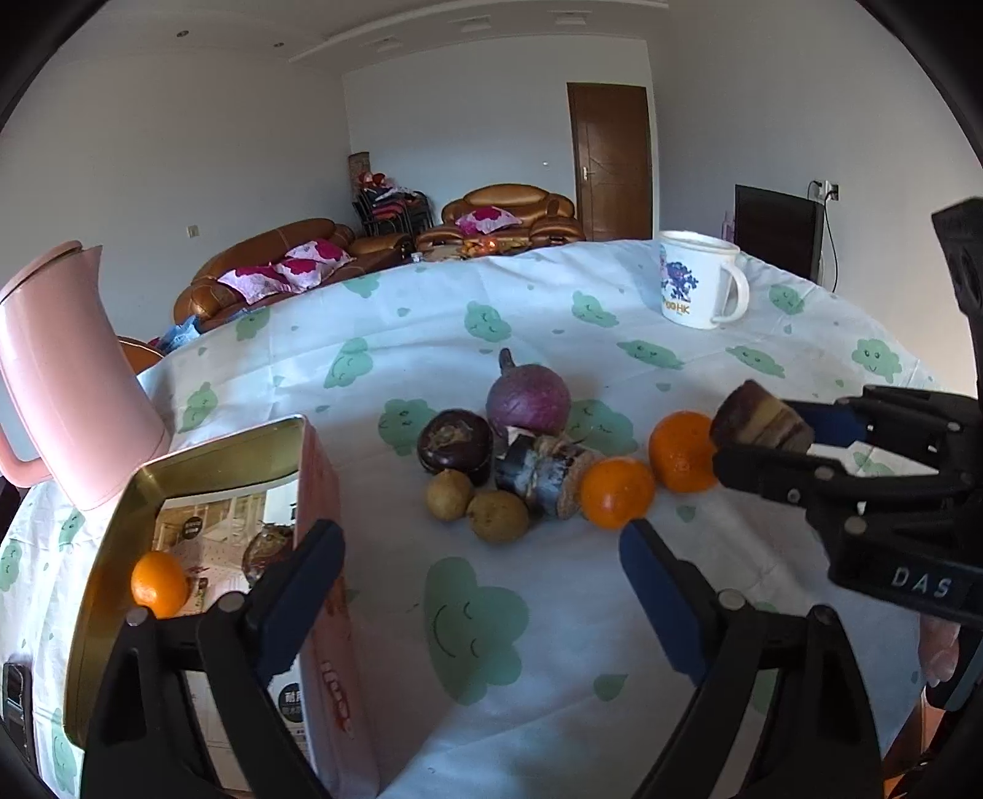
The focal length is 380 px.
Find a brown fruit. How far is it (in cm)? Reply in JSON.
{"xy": [496, 514], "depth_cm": 16.6}
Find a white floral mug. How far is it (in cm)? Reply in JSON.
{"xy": [698, 267], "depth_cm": 31.4}
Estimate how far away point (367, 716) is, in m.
0.109
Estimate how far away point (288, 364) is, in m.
0.338
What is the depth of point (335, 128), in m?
3.115
